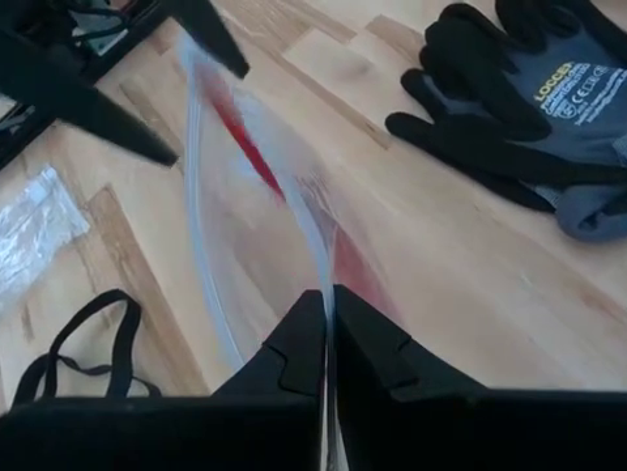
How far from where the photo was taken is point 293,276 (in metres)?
0.31

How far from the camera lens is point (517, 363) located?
234 millimetres

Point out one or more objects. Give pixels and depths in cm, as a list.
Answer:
- black work glove [547,97]: 28.2 cm

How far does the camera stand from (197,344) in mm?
310

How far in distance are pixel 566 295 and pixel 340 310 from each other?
20.2 cm

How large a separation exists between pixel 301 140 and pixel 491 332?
0.691 ft

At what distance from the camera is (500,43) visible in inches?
11.90

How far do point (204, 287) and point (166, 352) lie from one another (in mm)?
57

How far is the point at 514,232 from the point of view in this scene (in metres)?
0.27

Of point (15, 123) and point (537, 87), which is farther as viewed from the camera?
point (15, 123)

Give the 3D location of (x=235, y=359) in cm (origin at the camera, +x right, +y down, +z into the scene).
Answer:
(-5.5, 8.6, 29.4)

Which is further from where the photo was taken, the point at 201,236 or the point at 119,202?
the point at 119,202

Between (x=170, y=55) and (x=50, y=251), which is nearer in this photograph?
(x=50, y=251)

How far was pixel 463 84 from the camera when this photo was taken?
12.07 inches

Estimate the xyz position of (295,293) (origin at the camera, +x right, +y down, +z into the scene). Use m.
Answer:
(-0.013, 0.041, 0.300)

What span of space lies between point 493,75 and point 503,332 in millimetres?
172

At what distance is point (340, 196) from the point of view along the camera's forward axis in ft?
1.06

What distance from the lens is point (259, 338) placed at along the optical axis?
0.29 meters
